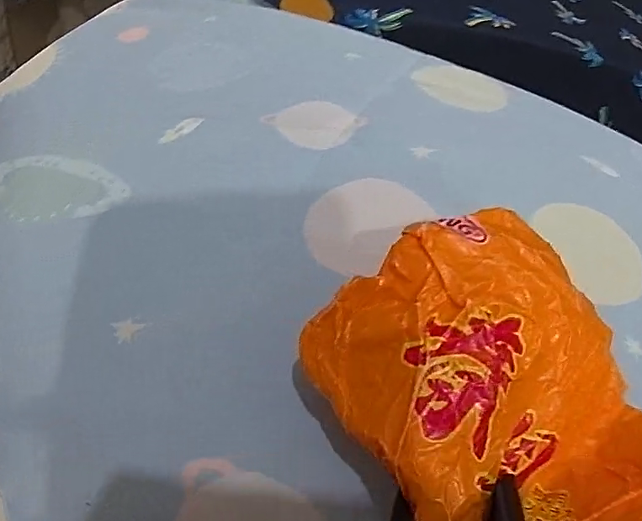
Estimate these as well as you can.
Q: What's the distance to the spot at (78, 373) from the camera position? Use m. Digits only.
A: 0.139
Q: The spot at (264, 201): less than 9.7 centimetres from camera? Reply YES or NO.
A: NO
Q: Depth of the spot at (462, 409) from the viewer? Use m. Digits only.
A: 0.100
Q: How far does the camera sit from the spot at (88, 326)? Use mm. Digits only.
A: 149
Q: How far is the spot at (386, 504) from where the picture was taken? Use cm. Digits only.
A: 12.1
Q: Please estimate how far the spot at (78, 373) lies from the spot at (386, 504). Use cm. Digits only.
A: 9.6
